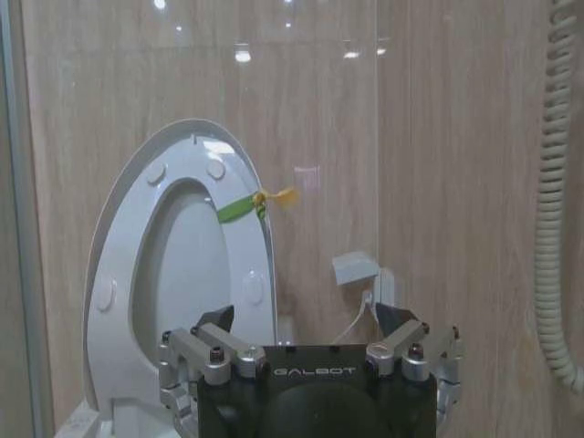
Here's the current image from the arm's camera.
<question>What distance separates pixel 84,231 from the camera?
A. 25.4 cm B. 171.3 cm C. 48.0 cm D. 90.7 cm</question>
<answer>D</answer>
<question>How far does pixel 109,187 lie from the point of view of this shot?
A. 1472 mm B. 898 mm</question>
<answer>B</answer>
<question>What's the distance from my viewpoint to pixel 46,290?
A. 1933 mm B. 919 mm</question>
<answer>B</answer>
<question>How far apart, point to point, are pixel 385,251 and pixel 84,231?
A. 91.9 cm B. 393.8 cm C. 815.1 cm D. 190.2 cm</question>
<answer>A</answer>
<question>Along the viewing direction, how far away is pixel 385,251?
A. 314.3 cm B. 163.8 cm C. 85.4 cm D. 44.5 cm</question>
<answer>C</answer>
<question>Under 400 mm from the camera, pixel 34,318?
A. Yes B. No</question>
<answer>B</answer>
